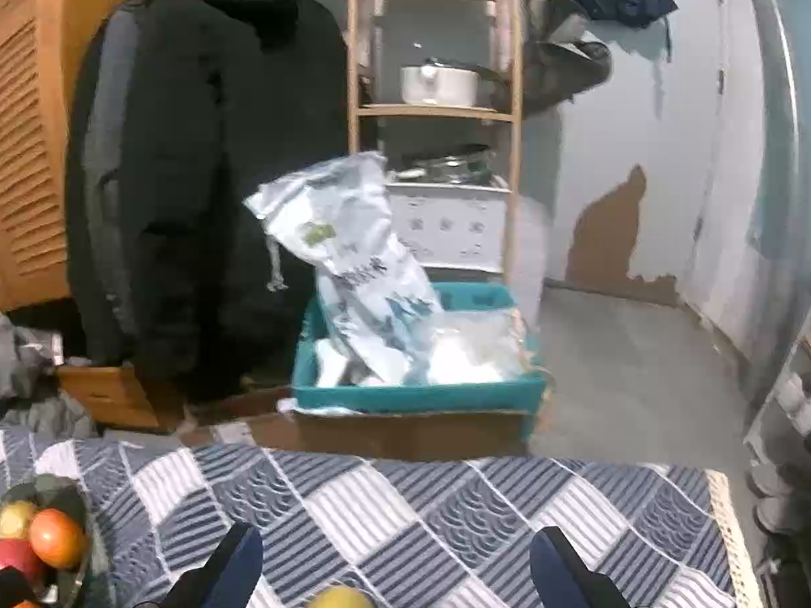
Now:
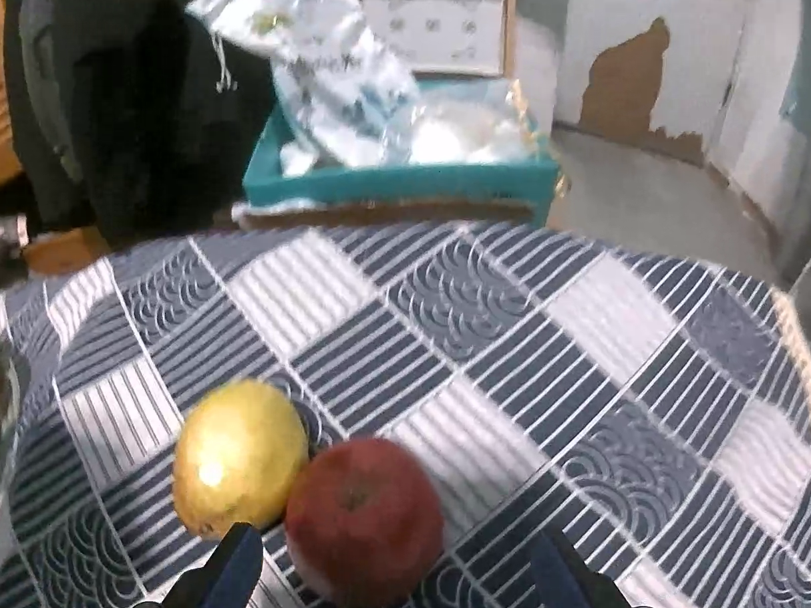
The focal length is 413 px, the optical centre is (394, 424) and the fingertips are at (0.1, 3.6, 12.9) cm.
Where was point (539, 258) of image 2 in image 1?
[529, 487]
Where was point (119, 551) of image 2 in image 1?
out of view
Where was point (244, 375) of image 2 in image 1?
[323, 573]
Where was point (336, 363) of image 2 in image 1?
[390, 567]
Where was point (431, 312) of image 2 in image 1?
[454, 532]
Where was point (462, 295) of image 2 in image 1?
[475, 519]
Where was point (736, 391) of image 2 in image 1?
[670, 563]
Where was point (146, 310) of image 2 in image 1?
[236, 509]
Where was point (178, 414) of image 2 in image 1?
[274, 597]
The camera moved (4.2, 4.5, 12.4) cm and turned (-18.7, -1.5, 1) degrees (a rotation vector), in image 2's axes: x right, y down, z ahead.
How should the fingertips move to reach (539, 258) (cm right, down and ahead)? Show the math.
Match in image 1: (529, 487)
Lens distortion: too large to triangulate
Depth by eye ≈ 25.0 cm
Right of the camera ≈ 9.7 cm
Down from the camera ≈ -11.1 cm
From the fingertips = (right, down, depth) − fingertips = (9.7, -11.1, 25.0) − (0.1, 3.6, 12.9) = (9.6, -14.7, 12.1) cm
Is that point where the fingertips would close? no
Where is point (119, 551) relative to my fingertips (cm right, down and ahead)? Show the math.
Match in image 1: out of view, so can't triangulate
Depth by eye ≈ 19.0 cm
Right of the camera ≈ -15.7 cm
Down from the camera ≈ 7.3 cm
From the fingertips = (right, down, depth) − fingertips = (-15.7, 7.3, 19.0) − (0.1, 3.6, 12.9) = (-15.8, 3.7, 6.1) cm
Is that point where the fingertips would close? no
